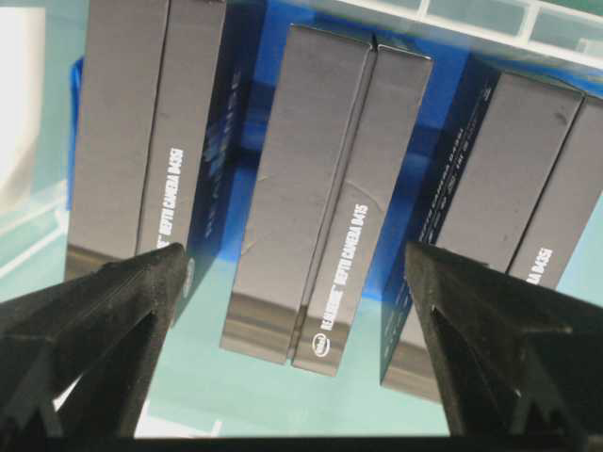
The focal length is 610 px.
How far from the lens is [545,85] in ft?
0.716

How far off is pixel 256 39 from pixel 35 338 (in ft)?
0.777

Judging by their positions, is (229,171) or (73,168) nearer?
(73,168)

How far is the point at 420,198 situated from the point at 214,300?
13.8 cm

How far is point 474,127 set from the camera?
237 millimetres

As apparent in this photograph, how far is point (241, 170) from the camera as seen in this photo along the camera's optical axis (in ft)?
1.108

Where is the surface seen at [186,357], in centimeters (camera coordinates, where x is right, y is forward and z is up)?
(-7.1, 38.7, -7.8)

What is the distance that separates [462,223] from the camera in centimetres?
24.0

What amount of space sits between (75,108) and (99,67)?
0.067 metres

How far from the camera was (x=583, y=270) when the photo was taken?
31.5 centimetres

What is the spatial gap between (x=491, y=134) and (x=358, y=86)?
52 millimetres

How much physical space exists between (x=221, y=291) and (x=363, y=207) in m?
0.149

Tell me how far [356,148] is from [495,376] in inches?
4.97

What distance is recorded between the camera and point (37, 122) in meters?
0.282

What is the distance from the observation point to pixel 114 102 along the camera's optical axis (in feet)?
0.785

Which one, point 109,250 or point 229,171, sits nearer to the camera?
point 109,250

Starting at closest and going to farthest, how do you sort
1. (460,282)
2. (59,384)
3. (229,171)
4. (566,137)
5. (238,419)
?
(59,384) → (460,282) → (566,137) → (229,171) → (238,419)

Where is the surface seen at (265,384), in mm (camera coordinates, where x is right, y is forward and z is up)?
(-21, 387, -95)

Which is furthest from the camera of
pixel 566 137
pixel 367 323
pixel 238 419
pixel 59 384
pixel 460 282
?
pixel 238 419

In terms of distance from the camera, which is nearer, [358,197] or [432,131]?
[358,197]

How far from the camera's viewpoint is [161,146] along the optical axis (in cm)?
24.4

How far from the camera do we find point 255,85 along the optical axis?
1.047 ft

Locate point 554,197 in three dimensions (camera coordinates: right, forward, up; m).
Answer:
(0.097, 0.232, 0.014)
